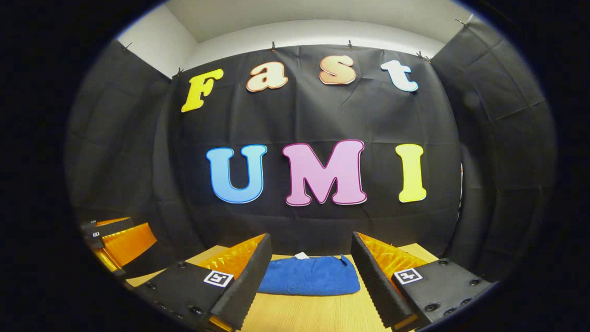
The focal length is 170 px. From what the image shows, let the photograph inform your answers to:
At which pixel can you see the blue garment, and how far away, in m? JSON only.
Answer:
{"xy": [309, 281], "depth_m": 0.455}

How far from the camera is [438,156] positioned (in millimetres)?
613

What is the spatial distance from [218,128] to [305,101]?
44.4cm

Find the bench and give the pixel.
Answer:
(309, 318)

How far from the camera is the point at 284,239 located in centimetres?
72.5

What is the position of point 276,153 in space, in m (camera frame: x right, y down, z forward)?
(-0.084, -0.065, 0.746)

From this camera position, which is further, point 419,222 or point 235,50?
point 235,50

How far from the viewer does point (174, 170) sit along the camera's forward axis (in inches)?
26.05

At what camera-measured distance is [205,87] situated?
738mm

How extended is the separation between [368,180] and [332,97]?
474 millimetres

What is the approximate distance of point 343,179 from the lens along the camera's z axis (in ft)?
2.23

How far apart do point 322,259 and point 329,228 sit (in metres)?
0.17

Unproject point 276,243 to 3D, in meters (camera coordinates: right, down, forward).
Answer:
(-0.098, 0.427, 0.731)

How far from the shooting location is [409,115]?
25.69 inches

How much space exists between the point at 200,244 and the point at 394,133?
3.744ft

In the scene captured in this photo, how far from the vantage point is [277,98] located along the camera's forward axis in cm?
75.9

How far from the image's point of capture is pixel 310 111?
28.91 inches
